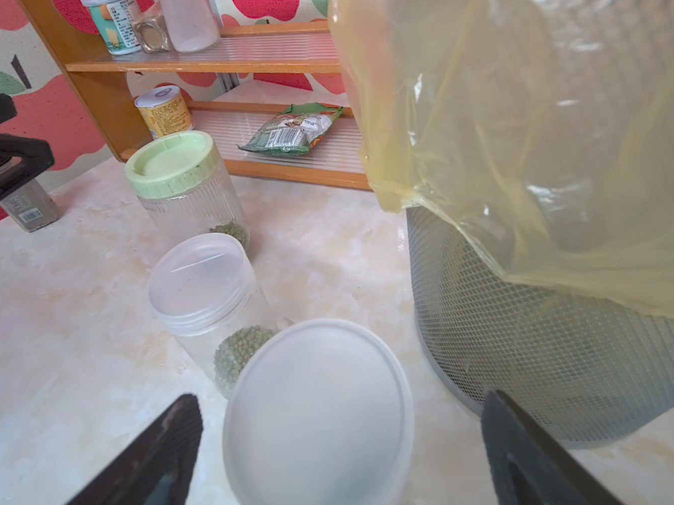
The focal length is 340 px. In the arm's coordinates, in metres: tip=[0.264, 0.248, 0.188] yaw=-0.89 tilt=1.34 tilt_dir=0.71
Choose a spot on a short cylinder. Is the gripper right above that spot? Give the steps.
Short cylinder: pixel (213, 291)
Spot straight below the gripper: below the image
Offset right in the image ≈ -0.079 m
Offset up in the image ≈ 0.082 m
Image right, in the arm's axes = (cos(yaw), sin(yaw)) = (cos(-0.89), sin(-0.89)) = (0.629, -0.777)
Image up, in the arm's axes = (-sin(yaw), cos(yaw)) = (0.777, 0.629)
Move = offset right · image right + offset up · image up = -0.079 · (0.629, -0.777) + 0.082 · (0.777, 0.629) = (0.014, 0.113) m
New position = tip + move = (0.264, 0.248) + (0.014, 0.113) = (0.278, 0.361) m
Length of the move = √(0.014² + 0.113²) = 0.114 m
Lined up (within 0.02 m)? 0.114 ≥ 0.02, so no
